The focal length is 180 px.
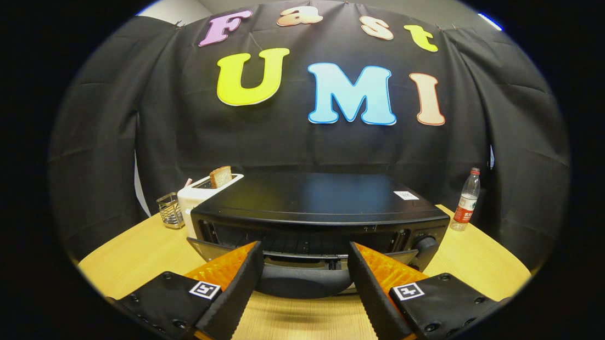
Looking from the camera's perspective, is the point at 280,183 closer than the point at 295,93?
Yes

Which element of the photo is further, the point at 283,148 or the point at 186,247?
the point at 283,148

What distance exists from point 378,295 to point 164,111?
1018 mm

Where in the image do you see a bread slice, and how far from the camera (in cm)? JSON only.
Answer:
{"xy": [220, 176], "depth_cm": 42.6}

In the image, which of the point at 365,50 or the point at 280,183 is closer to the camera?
the point at 280,183

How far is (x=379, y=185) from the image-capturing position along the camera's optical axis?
301 millimetres

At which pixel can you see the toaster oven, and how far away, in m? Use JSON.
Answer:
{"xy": [320, 214], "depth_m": 0.194}

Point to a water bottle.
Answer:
[465,200]

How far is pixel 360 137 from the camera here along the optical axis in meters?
0.651

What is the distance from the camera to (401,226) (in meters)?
0.166

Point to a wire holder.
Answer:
(171,211)

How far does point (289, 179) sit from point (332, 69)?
1.942 ft

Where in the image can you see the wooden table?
(465, 258)

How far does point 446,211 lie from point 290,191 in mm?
594

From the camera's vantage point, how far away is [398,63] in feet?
2.009

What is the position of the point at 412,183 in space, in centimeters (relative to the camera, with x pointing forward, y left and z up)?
(66.3, -46.4, -6.2)

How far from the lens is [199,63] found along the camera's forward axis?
636 millimetres

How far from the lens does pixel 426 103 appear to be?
2.047 feet

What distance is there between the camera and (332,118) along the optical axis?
647mm

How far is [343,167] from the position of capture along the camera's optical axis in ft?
2.174

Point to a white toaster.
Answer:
(204, 195)

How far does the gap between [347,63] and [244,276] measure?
0.834 meters

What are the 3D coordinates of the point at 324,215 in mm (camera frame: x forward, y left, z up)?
(189, -23, -57)
